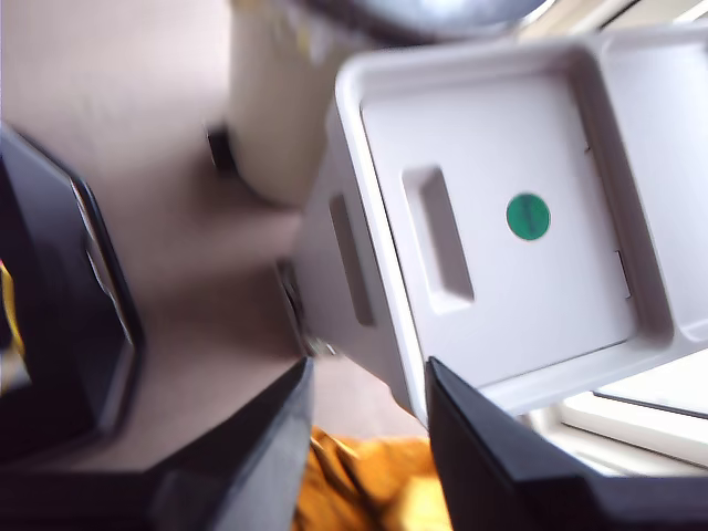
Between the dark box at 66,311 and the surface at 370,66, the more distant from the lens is the dark box at 66,311.
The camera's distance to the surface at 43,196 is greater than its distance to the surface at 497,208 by 38 cm.
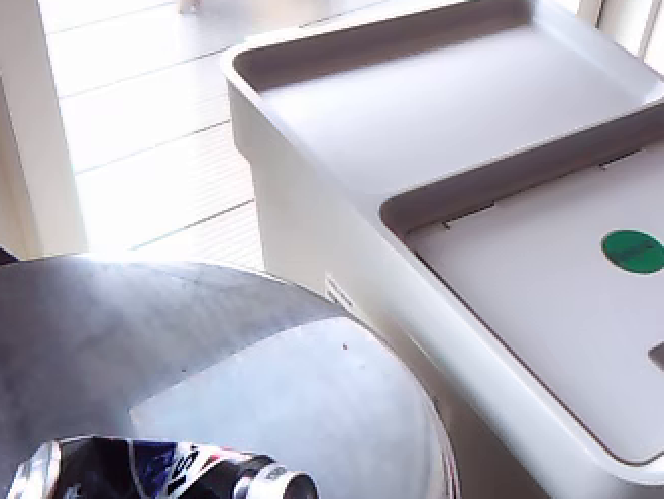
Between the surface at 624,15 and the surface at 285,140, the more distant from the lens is the surface at 624,15.
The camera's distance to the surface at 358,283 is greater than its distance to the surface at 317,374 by 7 cm.
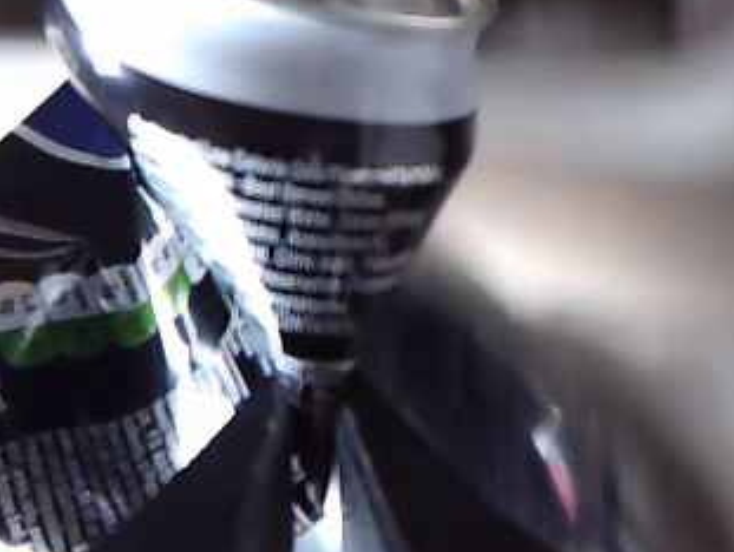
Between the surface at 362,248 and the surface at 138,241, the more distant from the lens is the surface at 138,241.
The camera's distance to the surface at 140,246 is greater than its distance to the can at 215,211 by 4 cm.
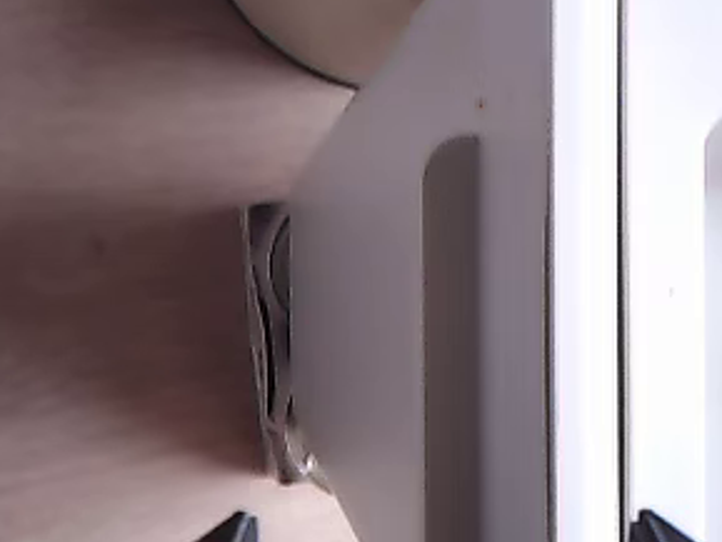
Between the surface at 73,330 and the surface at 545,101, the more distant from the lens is the surface at 73,330.
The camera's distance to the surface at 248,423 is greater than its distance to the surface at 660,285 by 64 cm.
